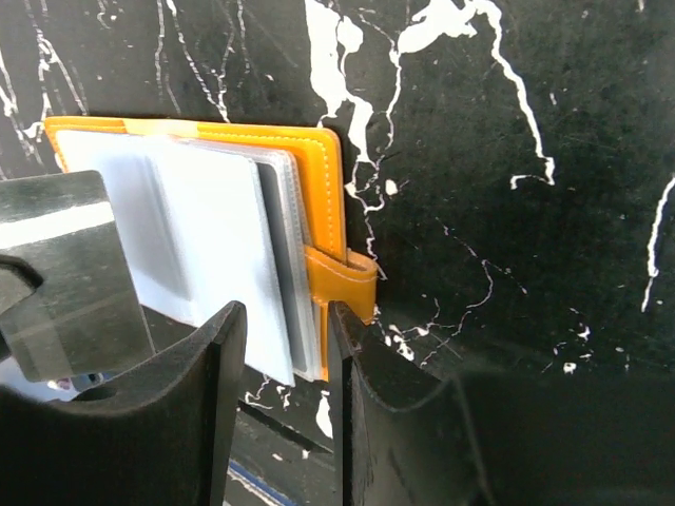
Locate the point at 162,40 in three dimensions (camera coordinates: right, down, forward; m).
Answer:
(-0.062, -0.075, 0.158)

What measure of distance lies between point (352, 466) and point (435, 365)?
0.082m

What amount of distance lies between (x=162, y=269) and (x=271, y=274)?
0.076 meters

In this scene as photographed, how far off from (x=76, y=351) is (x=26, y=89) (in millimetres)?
139

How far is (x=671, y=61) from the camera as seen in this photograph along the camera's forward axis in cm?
9.3

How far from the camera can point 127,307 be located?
6.94 inches

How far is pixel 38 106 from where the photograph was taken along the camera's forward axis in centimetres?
22.1

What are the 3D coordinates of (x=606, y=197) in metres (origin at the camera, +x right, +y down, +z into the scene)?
(0.062, -0.013, 0.110)

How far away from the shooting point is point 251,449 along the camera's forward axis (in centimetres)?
27.7

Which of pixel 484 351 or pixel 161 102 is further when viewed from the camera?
pixel 161 102

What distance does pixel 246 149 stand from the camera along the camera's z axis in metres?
0.148

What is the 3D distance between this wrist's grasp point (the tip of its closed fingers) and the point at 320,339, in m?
0.028

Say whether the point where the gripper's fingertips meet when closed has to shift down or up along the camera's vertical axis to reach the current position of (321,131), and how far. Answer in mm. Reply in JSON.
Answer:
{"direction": "up", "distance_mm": 56}

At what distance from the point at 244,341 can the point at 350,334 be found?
5.2 cm

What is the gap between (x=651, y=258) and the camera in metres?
0.111

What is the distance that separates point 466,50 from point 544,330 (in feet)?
0.260

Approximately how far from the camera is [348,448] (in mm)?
90

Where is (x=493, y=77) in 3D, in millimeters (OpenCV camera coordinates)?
(36, -41, 110)

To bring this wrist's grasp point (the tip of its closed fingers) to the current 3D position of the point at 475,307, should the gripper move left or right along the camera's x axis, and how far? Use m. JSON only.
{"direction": "right", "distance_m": 0.059}

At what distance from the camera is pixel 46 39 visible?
0.193m

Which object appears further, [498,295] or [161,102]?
[161,102]

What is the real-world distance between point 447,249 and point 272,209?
5.6cm

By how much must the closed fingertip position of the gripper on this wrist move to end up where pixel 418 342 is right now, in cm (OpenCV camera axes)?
(4.6, 1.2, 1.3)

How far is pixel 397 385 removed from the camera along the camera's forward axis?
0.258ft

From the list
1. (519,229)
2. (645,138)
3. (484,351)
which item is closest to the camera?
(645,138)

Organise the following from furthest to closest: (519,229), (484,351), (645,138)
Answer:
(484,351)
(519,229)
(645,138)

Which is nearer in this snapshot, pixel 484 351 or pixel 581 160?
pixel 581 160
